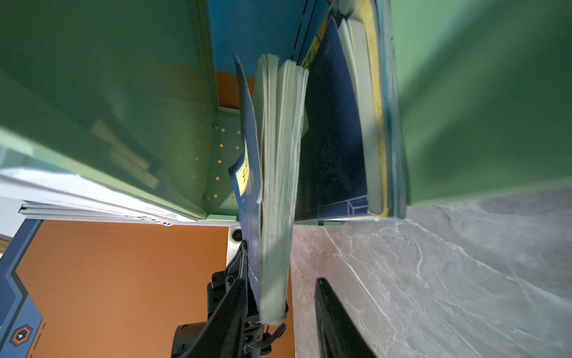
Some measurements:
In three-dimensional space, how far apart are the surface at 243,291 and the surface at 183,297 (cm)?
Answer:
approx. 77.0 cm
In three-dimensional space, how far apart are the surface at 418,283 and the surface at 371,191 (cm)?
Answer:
approx. 20.3 cm
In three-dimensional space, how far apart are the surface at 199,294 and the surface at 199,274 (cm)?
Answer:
approx. 5.9 cm
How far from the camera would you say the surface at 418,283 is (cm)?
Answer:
approx. 23.9 cm
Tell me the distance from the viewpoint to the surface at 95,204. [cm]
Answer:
approx. 13.0 cm
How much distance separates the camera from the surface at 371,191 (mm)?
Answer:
approx. 114 mm
